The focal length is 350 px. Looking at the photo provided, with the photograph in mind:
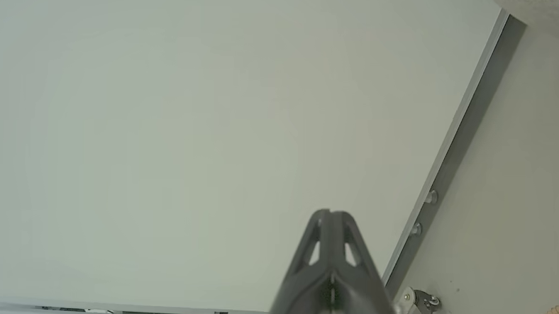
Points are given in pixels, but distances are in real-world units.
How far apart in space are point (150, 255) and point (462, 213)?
0.703m

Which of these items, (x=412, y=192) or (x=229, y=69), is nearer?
(x=229, y=69)

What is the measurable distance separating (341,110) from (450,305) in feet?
1.594

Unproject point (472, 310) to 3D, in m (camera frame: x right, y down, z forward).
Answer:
(0.384, 0.305, 0.626)

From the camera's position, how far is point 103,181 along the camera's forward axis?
710mm

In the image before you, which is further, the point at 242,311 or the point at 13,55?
the point at 242,311

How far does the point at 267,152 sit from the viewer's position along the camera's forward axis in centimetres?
70.3

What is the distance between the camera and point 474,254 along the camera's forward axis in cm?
65.3

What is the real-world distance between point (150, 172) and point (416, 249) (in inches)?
26.38

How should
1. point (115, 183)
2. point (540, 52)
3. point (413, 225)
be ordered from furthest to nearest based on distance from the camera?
point (413, 225), point (115, 183), point (540, 52)

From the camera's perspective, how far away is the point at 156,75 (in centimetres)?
62.9

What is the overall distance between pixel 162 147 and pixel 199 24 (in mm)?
233

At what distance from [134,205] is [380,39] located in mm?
578

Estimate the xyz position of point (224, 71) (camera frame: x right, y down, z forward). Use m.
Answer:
(-0.092, -0.147, 0.632)

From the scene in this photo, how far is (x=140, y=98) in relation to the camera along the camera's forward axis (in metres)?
0.644

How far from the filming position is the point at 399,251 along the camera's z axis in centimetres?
84.2

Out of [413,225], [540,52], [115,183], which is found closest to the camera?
[540,52]

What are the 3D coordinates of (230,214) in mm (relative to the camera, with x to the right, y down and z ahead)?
(-105, 126, 764)

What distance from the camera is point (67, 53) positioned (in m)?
0.604

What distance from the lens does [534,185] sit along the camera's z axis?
1.769 feet

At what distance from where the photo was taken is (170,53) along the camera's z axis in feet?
2.021

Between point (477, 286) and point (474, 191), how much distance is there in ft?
0.649

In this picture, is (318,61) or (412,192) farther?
(412,192)
